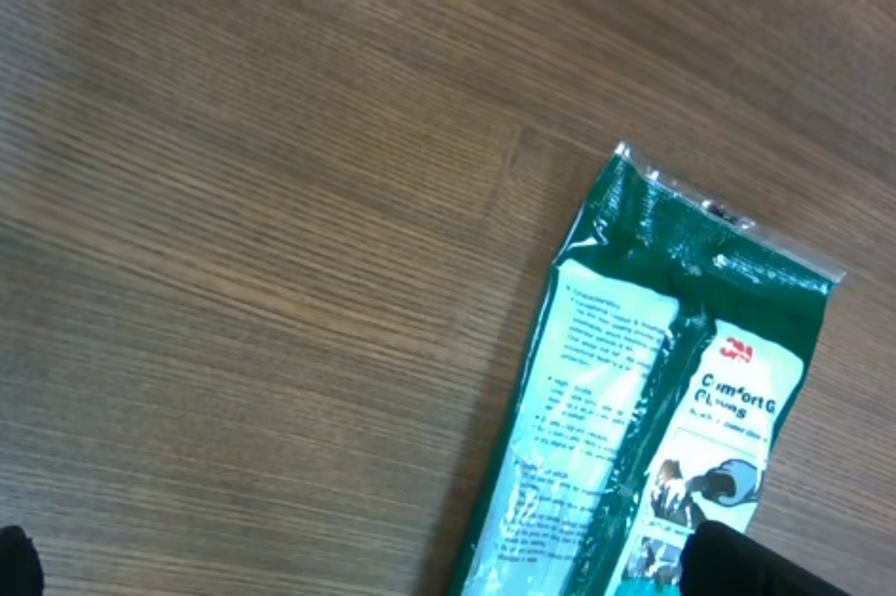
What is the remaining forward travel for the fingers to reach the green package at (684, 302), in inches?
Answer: About 6.1 inches.
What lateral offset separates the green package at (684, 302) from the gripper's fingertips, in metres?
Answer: Right: 0.129 metres.
